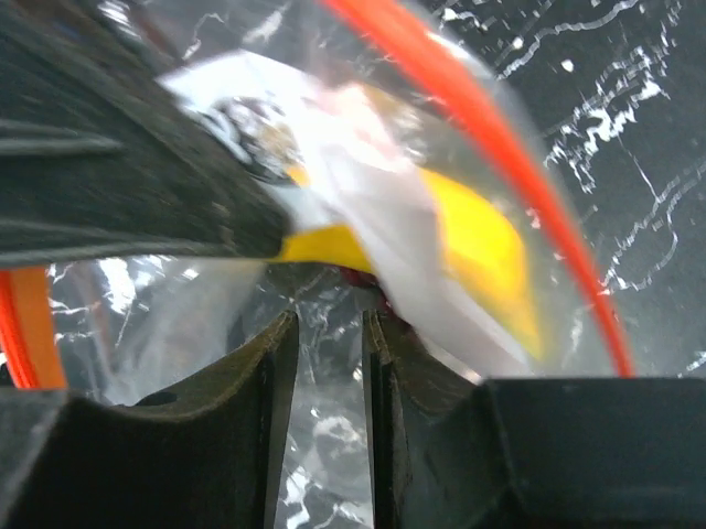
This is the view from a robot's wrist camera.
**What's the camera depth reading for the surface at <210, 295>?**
24.0cm

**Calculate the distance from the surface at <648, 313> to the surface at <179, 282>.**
23.3cm

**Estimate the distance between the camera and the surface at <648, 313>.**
17.9cm

